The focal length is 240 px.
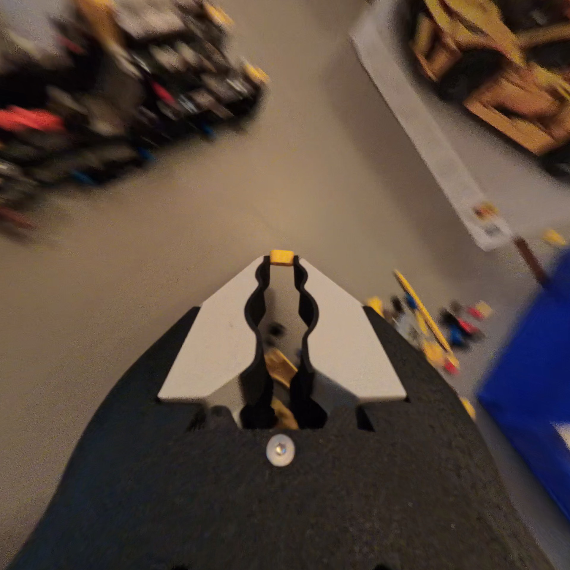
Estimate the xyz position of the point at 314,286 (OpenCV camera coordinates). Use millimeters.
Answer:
(13, 1, 107)

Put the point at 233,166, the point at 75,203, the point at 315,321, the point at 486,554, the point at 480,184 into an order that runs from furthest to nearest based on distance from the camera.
the point at 480,184
the point at 233,166
the point at 75,203
the point at 315,321
the point at 486,554

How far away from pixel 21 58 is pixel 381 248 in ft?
0.809

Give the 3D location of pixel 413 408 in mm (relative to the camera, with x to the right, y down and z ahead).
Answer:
(33, 31, 61)

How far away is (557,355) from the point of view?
195 mm

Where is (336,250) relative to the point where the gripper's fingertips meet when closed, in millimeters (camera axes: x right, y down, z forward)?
(44, -14, 47)

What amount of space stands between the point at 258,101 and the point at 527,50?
0.658 ft

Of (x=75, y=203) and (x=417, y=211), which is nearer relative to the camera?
(x=75, y=203)

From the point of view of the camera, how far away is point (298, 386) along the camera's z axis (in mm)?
157

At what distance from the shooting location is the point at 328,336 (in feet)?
0.268

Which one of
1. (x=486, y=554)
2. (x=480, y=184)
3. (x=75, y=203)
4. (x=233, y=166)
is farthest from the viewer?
(x=480, y=184)

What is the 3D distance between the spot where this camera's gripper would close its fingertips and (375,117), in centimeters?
20.4

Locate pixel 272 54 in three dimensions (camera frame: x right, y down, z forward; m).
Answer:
(-0.011, -0.208, 0.216)

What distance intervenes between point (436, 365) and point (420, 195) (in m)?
0.166

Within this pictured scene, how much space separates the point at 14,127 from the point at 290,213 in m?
0.156

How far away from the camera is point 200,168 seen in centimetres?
17.4

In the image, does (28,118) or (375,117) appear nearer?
(28,118)

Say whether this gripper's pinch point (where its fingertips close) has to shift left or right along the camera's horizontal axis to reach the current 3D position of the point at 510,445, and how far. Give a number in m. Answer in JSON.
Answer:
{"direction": "right", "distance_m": 0.211}

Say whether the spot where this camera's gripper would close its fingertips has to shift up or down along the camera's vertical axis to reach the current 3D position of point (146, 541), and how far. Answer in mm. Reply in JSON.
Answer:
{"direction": "down", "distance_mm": 57}

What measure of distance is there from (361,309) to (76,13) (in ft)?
0.621

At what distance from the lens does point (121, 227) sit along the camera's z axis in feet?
0.490

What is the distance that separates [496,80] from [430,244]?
0.442 ft

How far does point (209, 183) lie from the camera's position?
0.570ft

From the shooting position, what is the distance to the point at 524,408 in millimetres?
176

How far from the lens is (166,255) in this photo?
15.5cm

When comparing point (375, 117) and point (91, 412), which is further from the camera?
point (375, 117)

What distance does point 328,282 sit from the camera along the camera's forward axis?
0.359 feet
